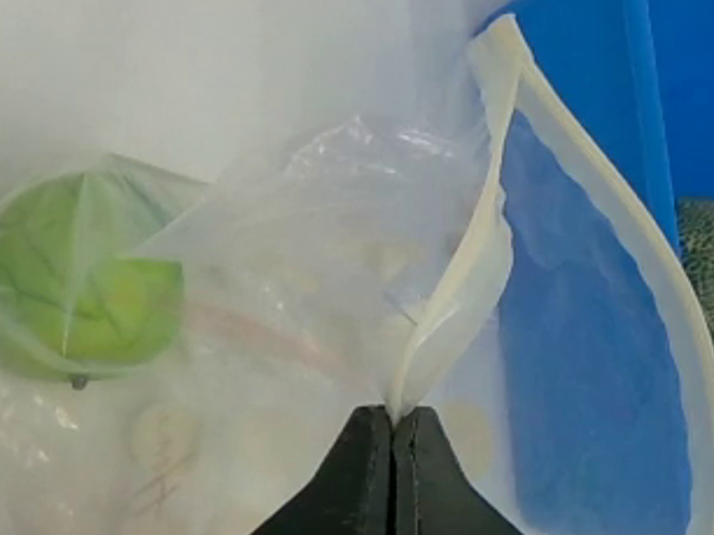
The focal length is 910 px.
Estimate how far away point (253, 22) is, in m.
0.437
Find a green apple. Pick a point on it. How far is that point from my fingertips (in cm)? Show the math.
Where the fingertips would meet: pixel (393, 432), depth ≈ 14.9 cm
Green apple: pixel (71, 279), depth ≈ 28.3 cm
Ahead = object depth - fingertip depth = 28.3 - 14.9 = 13.4 cm
Right of the fingertips ≈ -10.0 cm
Down from the fingertips ≈ -3.0 cm
Distance = sqrt(ahead^2 + right^2 + down^2) = sqrt(13.4^2 + (-10.0)^2 + (-3.0)^2) = 17.0 cm
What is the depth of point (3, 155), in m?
0.329
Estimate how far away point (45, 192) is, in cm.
29.3
